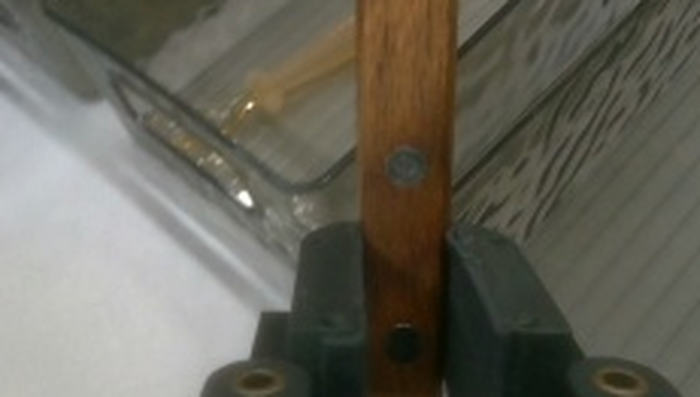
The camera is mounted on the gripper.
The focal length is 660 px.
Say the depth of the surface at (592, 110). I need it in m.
0.222 metres
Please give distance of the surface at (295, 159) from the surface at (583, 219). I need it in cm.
12.1 centimetres
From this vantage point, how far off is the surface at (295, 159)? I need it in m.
0.289 metres
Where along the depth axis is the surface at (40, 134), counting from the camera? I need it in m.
0.327 metres
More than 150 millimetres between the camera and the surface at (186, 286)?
Yep
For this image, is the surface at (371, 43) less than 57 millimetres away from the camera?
Nope
